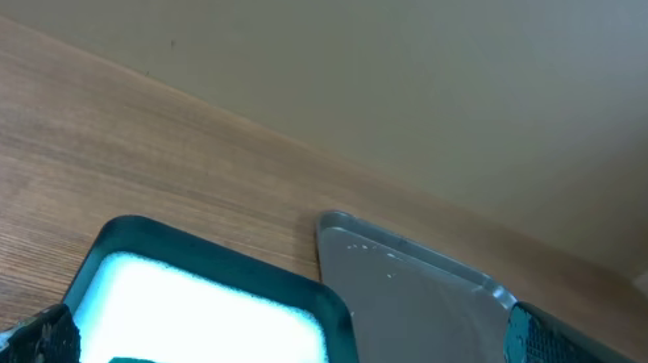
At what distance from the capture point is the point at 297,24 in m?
0.559

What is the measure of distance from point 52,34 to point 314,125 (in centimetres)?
37.0

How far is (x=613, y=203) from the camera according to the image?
83.3 centimetres

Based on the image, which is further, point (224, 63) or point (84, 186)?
point (224, 63)

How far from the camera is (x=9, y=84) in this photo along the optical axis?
1.304 feet

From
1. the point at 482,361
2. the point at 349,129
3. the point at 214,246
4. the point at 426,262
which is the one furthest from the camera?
the point at 349,129

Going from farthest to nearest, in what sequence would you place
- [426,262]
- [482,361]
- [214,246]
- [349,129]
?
[349,129]
[426,262]
[482,361]
[214,246]

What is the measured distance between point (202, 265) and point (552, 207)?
716 mm

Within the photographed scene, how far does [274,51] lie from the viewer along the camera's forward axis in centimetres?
57.4

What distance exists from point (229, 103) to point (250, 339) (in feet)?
1.273

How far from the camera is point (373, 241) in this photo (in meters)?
0.515

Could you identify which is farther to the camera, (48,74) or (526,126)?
(526,126)

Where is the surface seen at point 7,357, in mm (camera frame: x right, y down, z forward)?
(-54, 30, 69)

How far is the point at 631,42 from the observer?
0.651 m

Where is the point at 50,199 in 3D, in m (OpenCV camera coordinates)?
(-0.210, 0.014, 0.312)

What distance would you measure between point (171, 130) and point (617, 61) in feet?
2.138

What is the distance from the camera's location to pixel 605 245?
895mm

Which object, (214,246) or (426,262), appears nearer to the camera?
(214,246)

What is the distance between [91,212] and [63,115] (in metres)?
0.143

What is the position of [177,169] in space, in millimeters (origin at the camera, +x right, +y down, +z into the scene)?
(-152, -13, 430)

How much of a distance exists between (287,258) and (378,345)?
112mm

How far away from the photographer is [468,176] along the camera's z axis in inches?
29.41

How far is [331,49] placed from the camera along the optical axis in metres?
0.585
